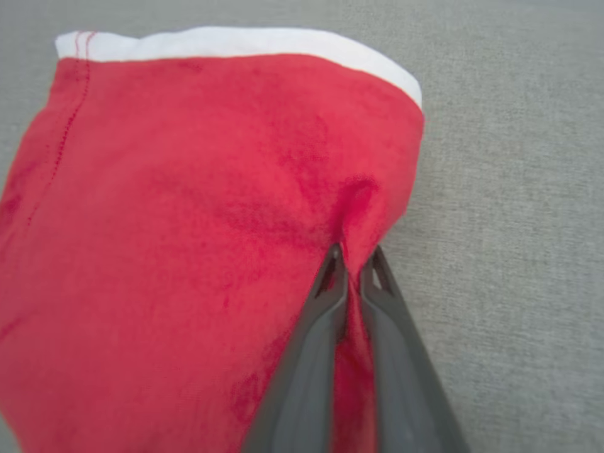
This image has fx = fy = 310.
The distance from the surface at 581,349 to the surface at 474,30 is 199mm.
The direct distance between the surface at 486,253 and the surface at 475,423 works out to 66mm.
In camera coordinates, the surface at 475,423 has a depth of 105mm.
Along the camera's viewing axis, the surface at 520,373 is 108mm out.
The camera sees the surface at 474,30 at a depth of 191mm.
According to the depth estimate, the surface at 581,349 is 107mm from the camera.
